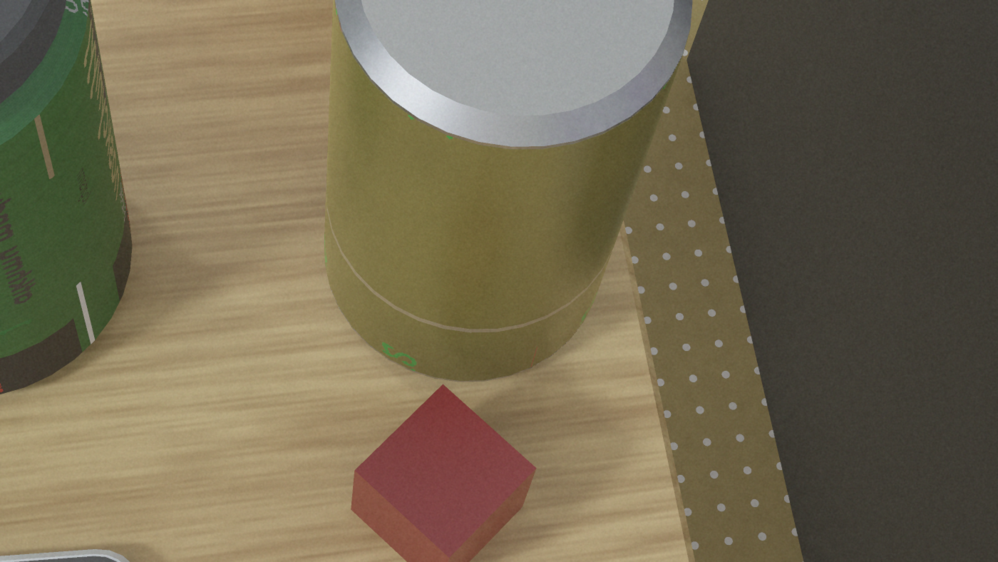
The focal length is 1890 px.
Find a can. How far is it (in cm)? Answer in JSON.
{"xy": [486, 168], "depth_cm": 34.1}
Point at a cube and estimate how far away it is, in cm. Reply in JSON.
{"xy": [441, 483], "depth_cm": 40.1}
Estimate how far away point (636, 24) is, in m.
0.342
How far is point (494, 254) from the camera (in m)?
0.374
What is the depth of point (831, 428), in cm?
126.6
